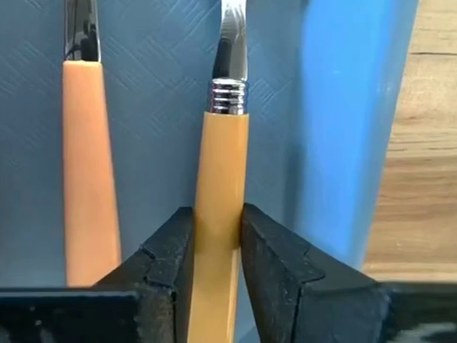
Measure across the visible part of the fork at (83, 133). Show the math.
Physical size ≈ 1.3 cm
Endpoints: (63, 134), (108, 132)
Size in pixels = √((108 - 63)² + (134 - 132)²) = 45 px
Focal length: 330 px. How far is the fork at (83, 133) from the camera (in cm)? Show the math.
Distance from the camera = focal length · physical size / size in pixels = 330 · 1.3 / 45 = 9.5 cm
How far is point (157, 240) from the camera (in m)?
0.078
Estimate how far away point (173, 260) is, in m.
0.067
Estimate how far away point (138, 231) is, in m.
0.118
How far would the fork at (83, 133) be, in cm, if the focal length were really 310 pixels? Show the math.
Distance from the camera = focal length · physical size / size in pixels = 310 · 1.3 / 45 = 9.0 cm
